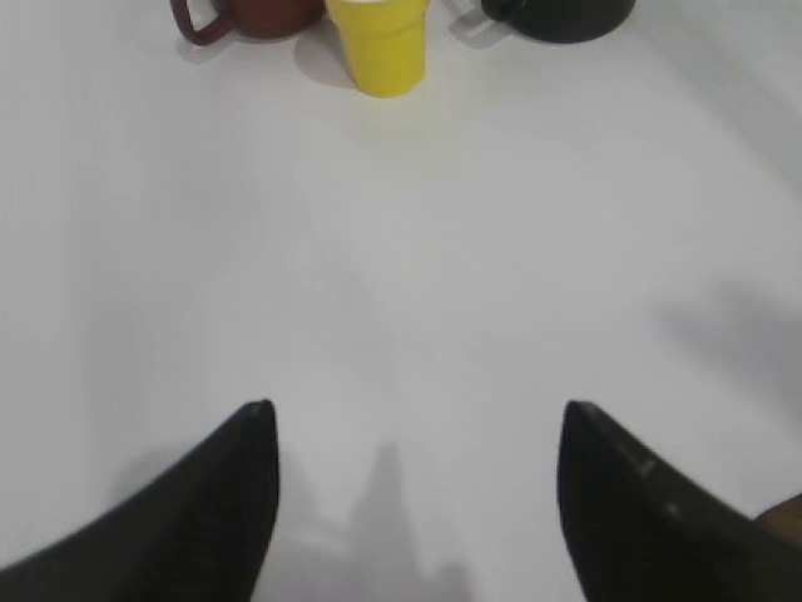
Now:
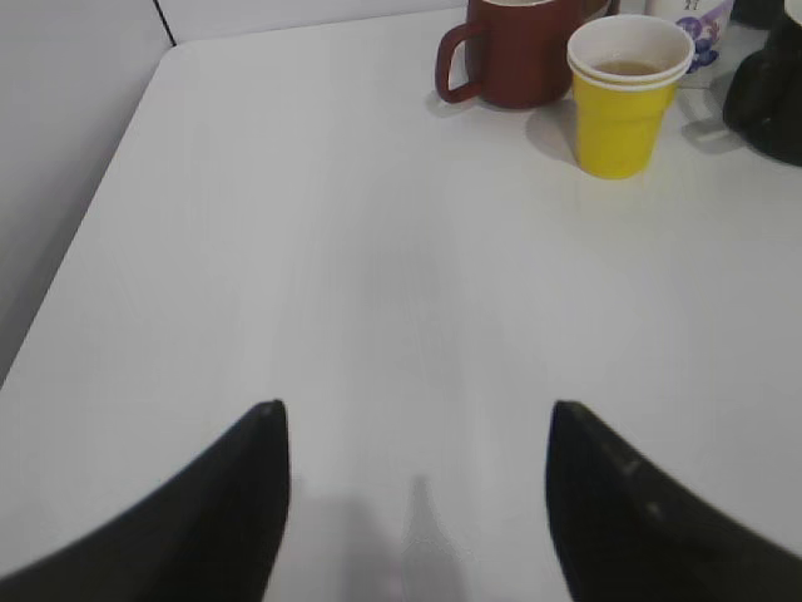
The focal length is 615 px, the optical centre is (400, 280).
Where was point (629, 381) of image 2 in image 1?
[457, 305]
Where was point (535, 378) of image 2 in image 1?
[368, 329]
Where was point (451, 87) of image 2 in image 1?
[198, 27]
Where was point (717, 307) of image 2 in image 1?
[520, 206]
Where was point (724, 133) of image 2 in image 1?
[490, 23]
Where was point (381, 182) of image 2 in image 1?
[148, 155]
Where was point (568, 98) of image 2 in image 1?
[328, 16]
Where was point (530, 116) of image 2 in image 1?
[296, 42]
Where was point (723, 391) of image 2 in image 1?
[542, 288]
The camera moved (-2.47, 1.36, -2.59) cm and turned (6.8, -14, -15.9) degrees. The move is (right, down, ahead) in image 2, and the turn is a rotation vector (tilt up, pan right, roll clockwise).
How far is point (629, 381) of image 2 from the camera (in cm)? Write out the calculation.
Same point in image 1: (457, 305)
Lens distortion: small
Without the rotation = (457, 305) rotated by (-6.8, 14, 15.9) degrees = (595, 419)
Shift in y = 419 - 381 = 38 px
Pixels from centre = 419 - 280 = 139 px
Depth = (focal length * move down - pixels from centre * move ahead) / shift = (615 * 1.36 - 139 * (-2.59)) / 38 = (836.4 - (-360.01)) / 38 = 1196.41 / 38 = 31.5 cm
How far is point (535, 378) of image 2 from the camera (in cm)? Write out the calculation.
Same point in image 1: (368, 329)
Lens distortion: small
Without the rotation = (368, 329) rotated by (-6.8, 14, 15.9) degrees = (496, 414)
Shift in x = 496 - 535 = -39 px
Pixels from centre = 496 - 400 = 96 px
Depth = (focal length * move right - pixels from centre * move ahead) / shift = (615 * (-2.47) - 96 * (-2.59)) / (-39) = (-1519.05 - (-248.64)) / (-39) = -1270.41 / (-39) = 32.6 cm
